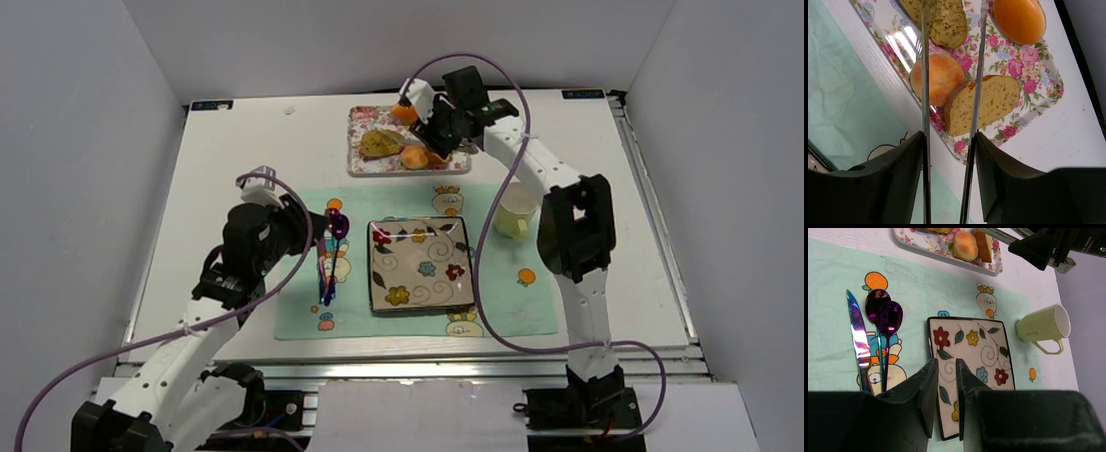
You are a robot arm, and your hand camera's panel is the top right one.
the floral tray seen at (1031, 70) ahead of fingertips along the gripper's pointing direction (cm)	16
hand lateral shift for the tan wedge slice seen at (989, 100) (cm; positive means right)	5
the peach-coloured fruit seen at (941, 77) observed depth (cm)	22
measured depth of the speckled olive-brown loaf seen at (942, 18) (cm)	21
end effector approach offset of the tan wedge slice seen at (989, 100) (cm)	8
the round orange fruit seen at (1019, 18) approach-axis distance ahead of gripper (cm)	16
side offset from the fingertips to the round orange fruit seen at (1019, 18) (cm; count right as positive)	9
